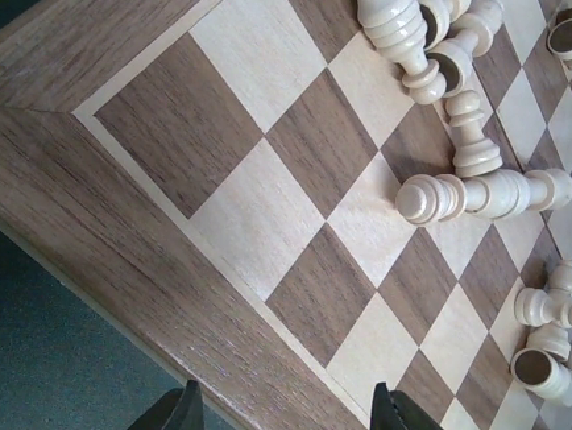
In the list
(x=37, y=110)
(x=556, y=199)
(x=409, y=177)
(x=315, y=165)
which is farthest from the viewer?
(x=556, y=199)

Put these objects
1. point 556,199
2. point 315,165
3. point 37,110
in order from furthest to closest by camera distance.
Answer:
point 556,199, point 315,165, point 37,110

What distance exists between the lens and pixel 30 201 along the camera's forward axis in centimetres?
9.9

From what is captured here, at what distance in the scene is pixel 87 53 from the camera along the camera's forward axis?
0.345 feet

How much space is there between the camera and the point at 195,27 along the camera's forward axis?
0.120 m

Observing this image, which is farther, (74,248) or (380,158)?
(380,158)

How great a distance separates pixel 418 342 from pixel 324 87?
90 millimetres

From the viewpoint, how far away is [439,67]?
16.0cm

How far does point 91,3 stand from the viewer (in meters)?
0.105

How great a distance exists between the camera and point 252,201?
0.428ft

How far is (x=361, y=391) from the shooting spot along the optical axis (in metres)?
0.156

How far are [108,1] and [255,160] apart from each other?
48 mm

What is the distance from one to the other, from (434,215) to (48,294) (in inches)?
4.15

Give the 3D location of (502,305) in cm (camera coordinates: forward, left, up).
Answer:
(20.4, -8.6, -3.6)

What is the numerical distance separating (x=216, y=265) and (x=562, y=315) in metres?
0.149

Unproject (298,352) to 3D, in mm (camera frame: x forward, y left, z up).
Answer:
(141, -3, -38)

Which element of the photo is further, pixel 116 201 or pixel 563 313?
pixel 563 313

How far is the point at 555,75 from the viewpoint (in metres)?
0.226

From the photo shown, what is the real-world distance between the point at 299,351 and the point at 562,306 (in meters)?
0.122

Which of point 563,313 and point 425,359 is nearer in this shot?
point 425,359

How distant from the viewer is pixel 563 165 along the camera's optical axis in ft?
0.763

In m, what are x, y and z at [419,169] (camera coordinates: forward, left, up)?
(0.170, -0.044, 0.015)

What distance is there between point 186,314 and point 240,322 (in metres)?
0.015
